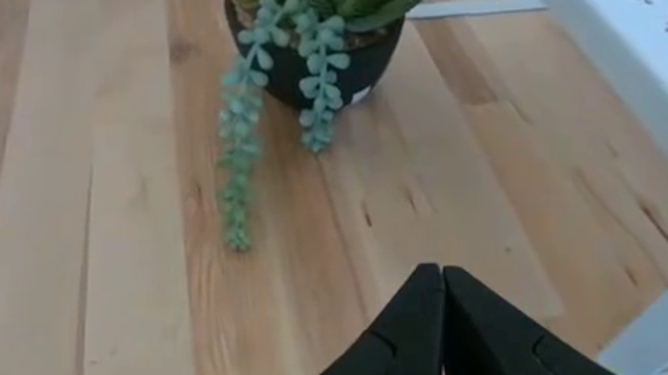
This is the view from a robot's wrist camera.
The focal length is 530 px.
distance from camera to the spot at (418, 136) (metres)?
~0.321 metres

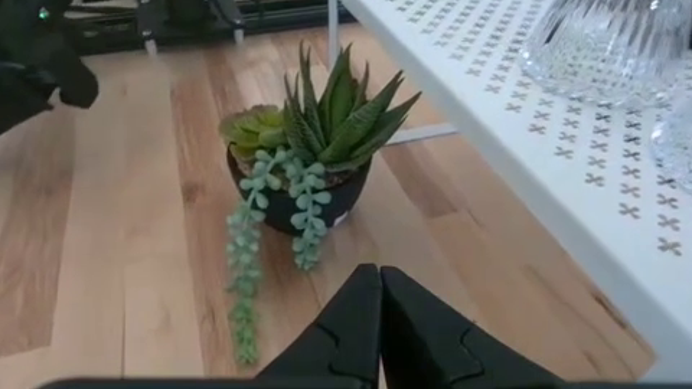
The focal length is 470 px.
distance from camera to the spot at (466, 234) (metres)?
~0.354 metres

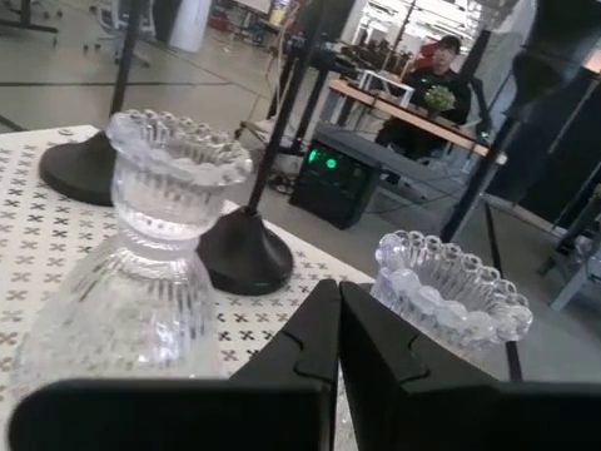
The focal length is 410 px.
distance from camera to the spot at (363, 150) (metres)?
~2.763 metres

